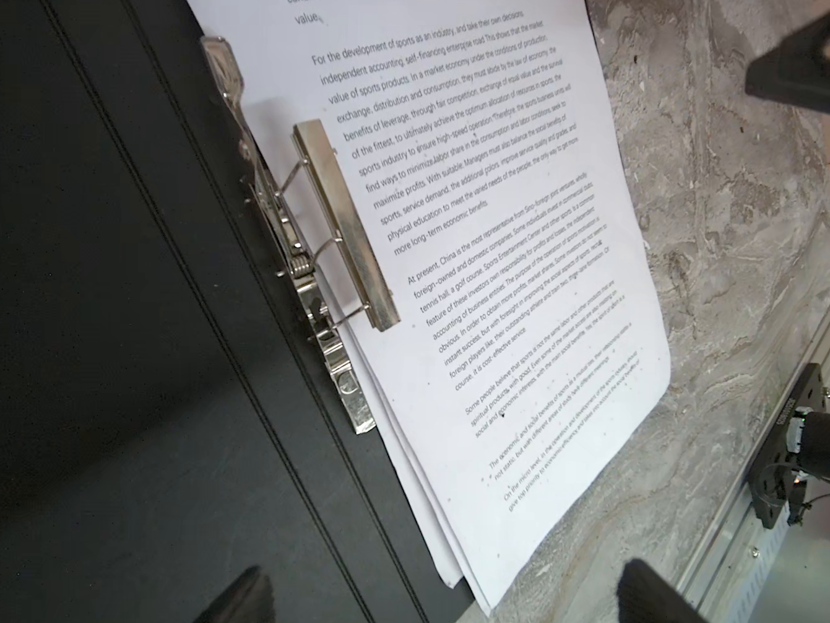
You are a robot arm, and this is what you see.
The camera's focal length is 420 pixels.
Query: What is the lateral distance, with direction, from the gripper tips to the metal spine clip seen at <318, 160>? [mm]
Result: It's 40mm to the left.
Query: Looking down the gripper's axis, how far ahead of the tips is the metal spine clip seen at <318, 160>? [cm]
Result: It's 8.8cm.
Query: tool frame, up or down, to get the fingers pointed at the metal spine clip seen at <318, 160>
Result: The gripper should go up.
